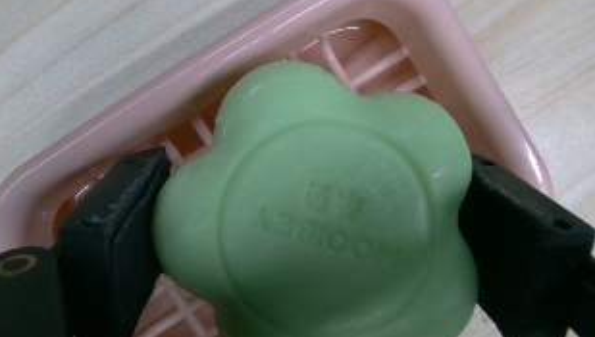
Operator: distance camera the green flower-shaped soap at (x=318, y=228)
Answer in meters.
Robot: 0.073 m
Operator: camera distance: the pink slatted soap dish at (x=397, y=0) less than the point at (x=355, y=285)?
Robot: No
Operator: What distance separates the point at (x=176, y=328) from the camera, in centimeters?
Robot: 12.4 cm
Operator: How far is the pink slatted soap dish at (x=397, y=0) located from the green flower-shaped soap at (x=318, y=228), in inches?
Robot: 2.4 in
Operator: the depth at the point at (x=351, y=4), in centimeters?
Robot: 10.3 cm
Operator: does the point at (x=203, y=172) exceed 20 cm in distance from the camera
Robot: No
